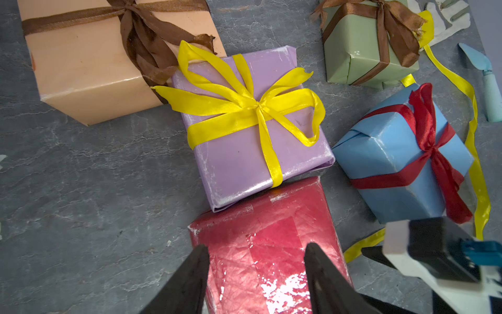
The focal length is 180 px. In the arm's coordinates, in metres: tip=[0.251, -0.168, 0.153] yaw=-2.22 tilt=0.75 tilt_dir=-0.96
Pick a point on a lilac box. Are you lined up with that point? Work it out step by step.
Lilac box: pixel (244, 168)
Where the gripper would land if lowered vertically: (233, 233)
Offset right in the image: about 0.008 m
Offset up in the image: about 0.054 m
Image right, in the arm's axes = (cos(yaw), sin(yaw)) = (cos(-2.22), sin(-2.22)) = (-0.605, -0.797)
Image up, in the arm's axes = (-sin(yaw), cos(yaw)) = (0.797, -0.605)
Move = offset right * image right + offset up * image up = 0.008 * (-0.605, -0.797) + 0.054 * (0.797, -0.605) = (0.038, -0.039) m
Target = tip + move = (0.251, -0.168) + (0.038, -0.039) = (0.289, -0.207) m
Distance to move = sqrt(0.038^2 + (-0.039)^2) = 0.054 m
Lined up (within 0.02 m)? 0.054 >= 0.02, so no
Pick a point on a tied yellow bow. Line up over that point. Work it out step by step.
Tied yellow bow: pixel (255, 106)
Where the gripper would land if lowered vertically: (233, 233)
Offset right in the image: about 0.016 m
Offset up in the image: about 0.108 m
Image right, in the arm's axes = (cos(yaw), sin(yaw)) = (cos(-2.22), sin(-2.22)) = (-0.605, -0.797)
Image up, in the arm's axes = (-sin(yaw), cos(yaw)) = (0.797, -0.605)
Move = offset right * image right + offset up * image up = 0.016 * (-0.605, -0.797) + 0.108 * (0.797, -0.605) = (0.076, -0.078) m
Target = tip + move = (0.251, -0.168) + (0.076, -0.078) = (0.327, -0.246) m
Distance to move = sqrt(0.076^2 + (-0.078)^2) = 0.109 m
Lined up to begin with (within 0.02 m)? 0.109 >= 0.02, so no
